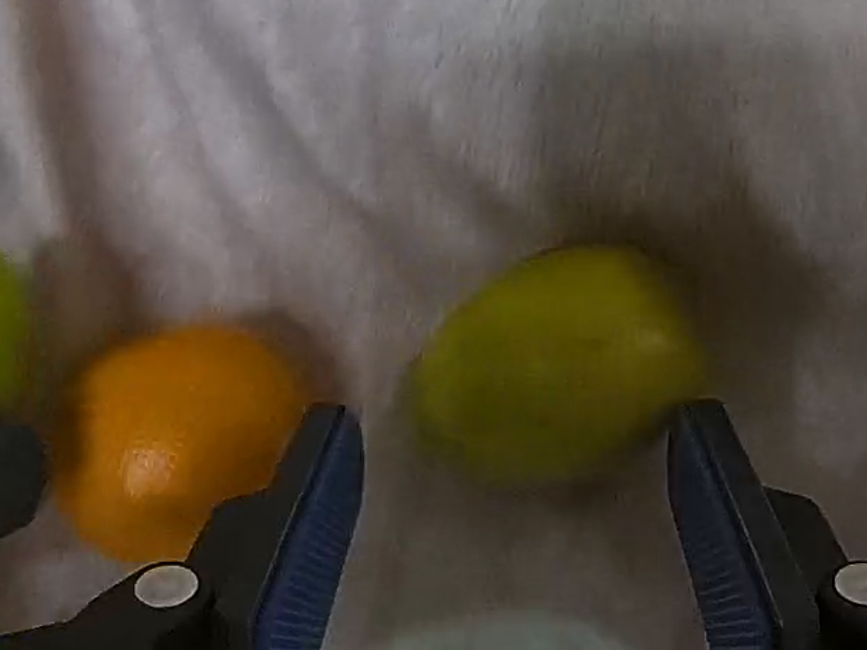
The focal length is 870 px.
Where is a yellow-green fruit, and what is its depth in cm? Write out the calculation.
Position in the image: (567, 362)
Edges: (497, 279), (609, 460)
Apparent size = √((609 − 497)² + (460 − 279)²) = 213 px
True size ≈ 2.9 cm
Depth = focal length × true size / apparent size = 870 × 2.9 / 213 = 11.8 cm
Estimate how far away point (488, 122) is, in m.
0.127
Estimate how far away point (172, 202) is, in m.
0.154
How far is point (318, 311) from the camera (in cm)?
15.3
